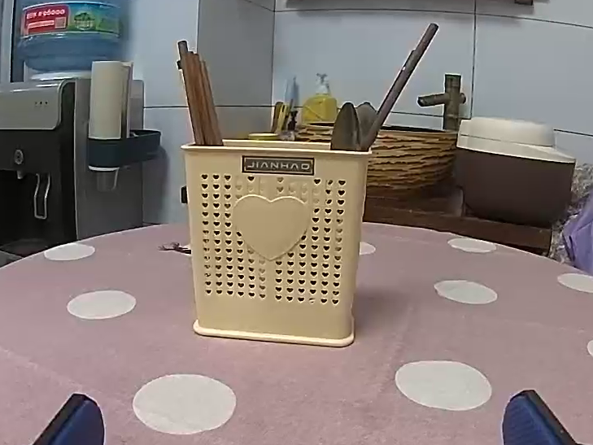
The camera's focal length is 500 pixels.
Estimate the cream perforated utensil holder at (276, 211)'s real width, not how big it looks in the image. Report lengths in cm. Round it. 13 cm
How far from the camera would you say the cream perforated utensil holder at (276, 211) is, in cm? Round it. 37 cm
